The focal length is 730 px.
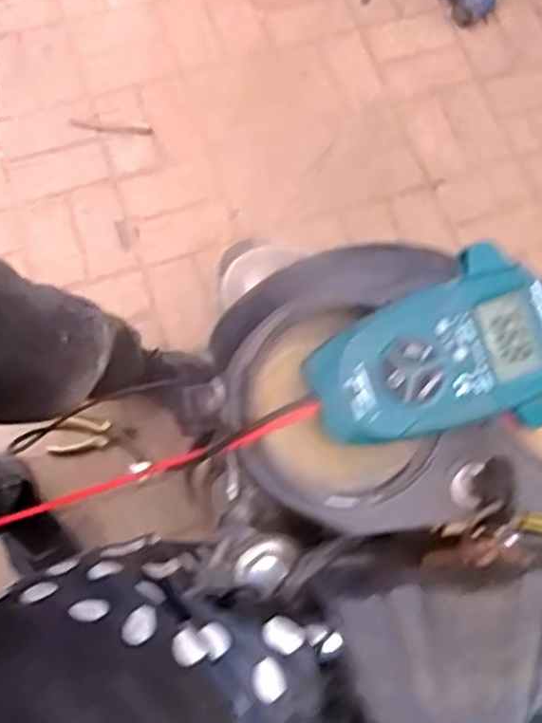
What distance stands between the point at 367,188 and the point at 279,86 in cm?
30.0

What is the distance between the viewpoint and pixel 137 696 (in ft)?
0.975

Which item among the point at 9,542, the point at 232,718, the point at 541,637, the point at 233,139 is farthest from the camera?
the point at 233,139

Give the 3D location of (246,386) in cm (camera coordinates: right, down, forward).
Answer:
(-1.1, 1.1, 33.0)

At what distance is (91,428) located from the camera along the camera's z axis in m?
1.241

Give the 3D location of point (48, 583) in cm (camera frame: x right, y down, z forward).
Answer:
(-11.5, 11.5, 37.9)

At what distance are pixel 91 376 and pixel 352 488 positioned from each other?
1.924ft

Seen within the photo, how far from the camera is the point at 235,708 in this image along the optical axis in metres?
0.308

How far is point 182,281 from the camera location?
135.7cm

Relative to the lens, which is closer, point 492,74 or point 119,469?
point 119,469

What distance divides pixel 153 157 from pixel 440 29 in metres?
0.677

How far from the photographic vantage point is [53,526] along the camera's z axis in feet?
3.913

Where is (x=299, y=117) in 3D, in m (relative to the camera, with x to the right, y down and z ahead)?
(0.058, -0.502, 1.500)

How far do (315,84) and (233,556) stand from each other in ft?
4.378

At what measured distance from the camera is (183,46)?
5.001 feet

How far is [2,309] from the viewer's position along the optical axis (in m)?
0.671

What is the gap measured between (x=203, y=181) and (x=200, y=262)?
6.46 inches

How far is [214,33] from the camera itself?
154.3cm

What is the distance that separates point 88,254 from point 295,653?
1134mm

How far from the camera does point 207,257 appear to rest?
1.368 meters

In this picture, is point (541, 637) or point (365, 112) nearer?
point (541, 637)

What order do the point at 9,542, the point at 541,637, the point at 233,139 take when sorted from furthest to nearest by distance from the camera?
1. the point at 233,139
2. the point at 9,542
3. the point at 541,637
